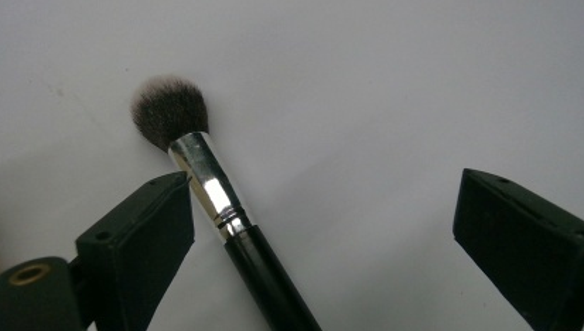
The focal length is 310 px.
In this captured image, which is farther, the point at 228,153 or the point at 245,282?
the point at 228,153

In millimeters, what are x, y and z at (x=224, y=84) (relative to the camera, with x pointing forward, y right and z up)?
(172, -38, 46)

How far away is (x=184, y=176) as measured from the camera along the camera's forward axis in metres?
0.092

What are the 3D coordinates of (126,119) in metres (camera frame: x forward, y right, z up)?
(0.162, -0.088, 0.024)

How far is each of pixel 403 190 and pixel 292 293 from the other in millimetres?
73

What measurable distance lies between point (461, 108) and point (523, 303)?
12.3 cm

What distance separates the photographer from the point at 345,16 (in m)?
0.193

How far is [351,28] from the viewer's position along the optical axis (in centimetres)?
18.9

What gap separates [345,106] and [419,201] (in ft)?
0.205

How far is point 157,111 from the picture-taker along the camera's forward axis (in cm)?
13.8

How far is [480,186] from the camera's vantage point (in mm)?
83

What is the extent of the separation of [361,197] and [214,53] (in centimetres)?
11.8

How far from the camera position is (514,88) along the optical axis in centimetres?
17.5

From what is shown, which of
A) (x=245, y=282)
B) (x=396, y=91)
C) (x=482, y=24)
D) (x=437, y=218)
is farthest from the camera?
(x=482, y=24)

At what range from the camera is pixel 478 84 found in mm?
176

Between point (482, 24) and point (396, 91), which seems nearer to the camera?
point (396, 91)

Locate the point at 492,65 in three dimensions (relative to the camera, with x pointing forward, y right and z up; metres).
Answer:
(0.181, 0.119, 0.059)

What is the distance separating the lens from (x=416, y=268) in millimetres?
137

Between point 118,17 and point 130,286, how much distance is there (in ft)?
0.609

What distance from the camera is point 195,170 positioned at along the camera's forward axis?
0.443ft

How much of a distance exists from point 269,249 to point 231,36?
13.0cm

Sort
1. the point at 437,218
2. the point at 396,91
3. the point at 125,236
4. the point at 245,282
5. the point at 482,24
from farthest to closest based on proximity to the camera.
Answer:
the point at 482,24, the point at 396,91, the point at 437,218, the point at 245,282, the point at 125,236

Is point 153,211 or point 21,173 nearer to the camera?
point 153,211
